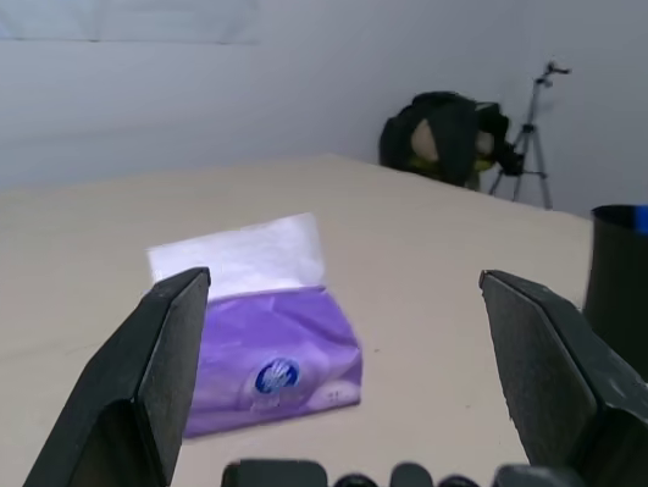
> Work out how far the surface at column 192, row 380 is from the camera's viewpoint. Reply in plain English.
Estimated at 104 mm.
> Of the surface at column 250, row 200 and the surface at column 632, row 49, which one is farther from the camera? Reply in plain English.
The surface at column 632, row 49 is further.
> Please tell me the depth of the surface at column 624, row 353 as seen from the camera. Reply in plain English.
That's 356 mm.
> Estimate how far from the lens the surface at column 565, row 37 is. Reply in plain English.
I'd estimate 2060 mm.
